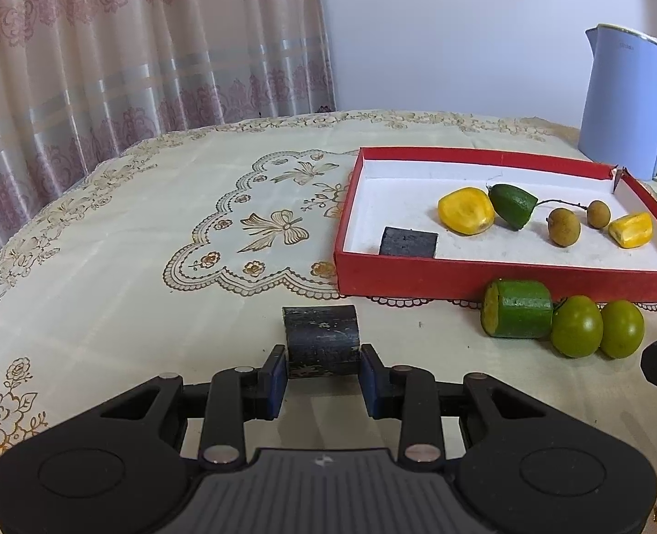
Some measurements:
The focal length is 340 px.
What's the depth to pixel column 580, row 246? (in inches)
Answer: 9.3 in
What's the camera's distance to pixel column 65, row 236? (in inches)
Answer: 13.5 in
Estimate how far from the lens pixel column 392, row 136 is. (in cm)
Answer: 47.3 cm
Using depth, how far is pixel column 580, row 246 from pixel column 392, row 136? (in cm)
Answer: 31.7 cm
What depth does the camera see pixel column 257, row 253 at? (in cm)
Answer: 26.8 cm
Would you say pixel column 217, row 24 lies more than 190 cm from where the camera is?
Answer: No
